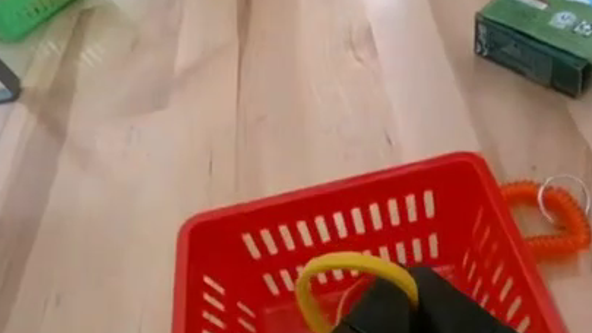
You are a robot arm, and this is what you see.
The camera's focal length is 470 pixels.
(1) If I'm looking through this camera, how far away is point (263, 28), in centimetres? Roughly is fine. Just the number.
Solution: 36
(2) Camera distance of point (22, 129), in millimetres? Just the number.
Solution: 346
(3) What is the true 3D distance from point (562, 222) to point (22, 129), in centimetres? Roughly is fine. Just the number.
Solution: 34
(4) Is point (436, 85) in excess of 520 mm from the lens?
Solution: no
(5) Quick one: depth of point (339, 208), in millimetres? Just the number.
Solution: 175
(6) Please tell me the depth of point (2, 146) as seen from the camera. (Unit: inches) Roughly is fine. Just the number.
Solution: 13
